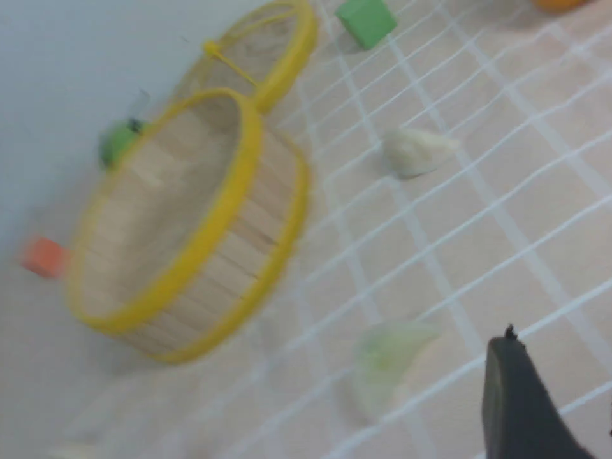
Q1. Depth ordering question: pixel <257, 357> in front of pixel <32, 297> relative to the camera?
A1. Yes.

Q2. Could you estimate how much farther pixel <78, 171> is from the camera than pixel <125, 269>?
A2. 37.4 centimetres.

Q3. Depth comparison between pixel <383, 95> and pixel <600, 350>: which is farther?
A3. Pixel <383, 95>.

